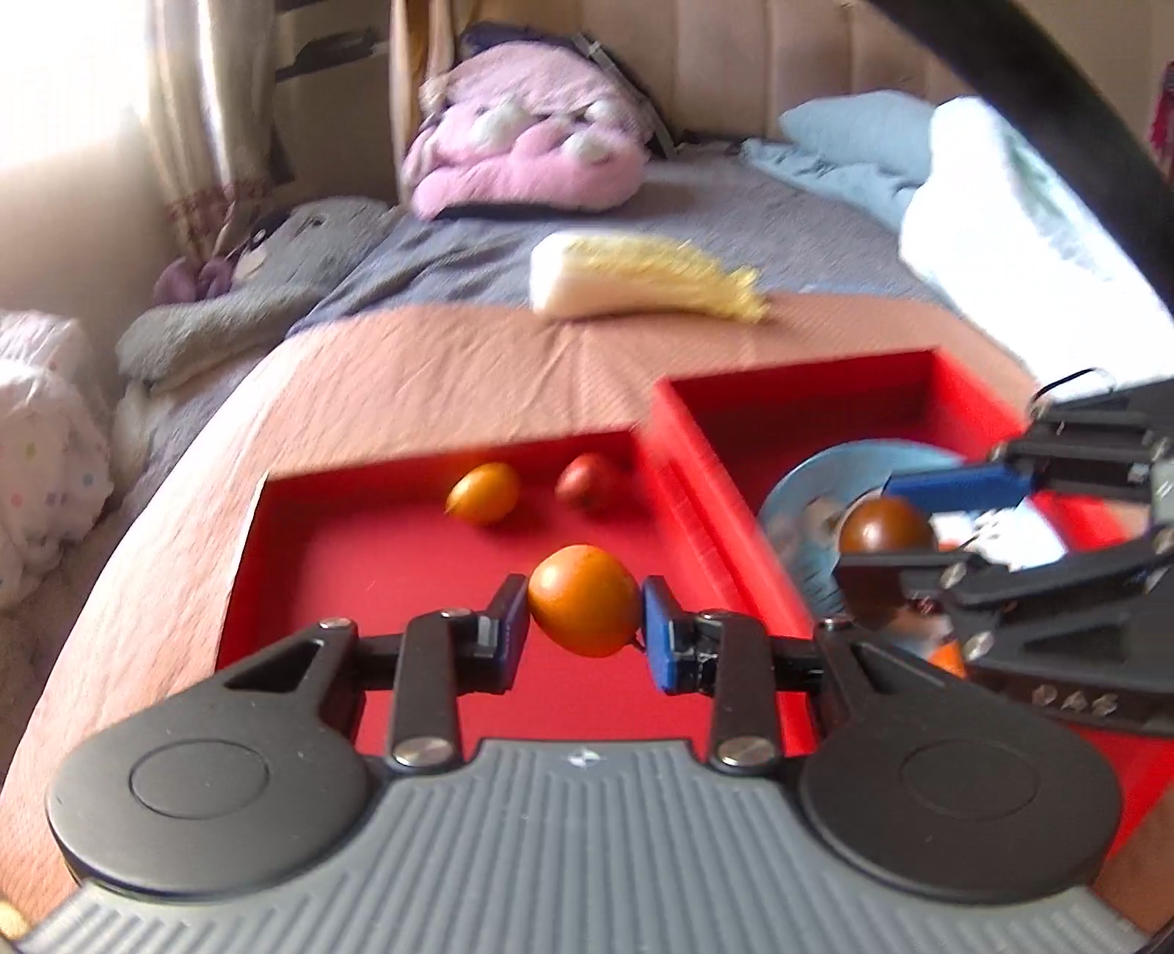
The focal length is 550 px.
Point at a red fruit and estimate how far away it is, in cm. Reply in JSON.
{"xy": [588, 485], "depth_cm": 31.4}
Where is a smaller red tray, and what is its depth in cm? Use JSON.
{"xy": [365, 544], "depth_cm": 30.0}
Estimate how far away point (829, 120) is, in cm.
103.1
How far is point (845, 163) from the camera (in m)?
1.019
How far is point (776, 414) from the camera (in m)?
0.354
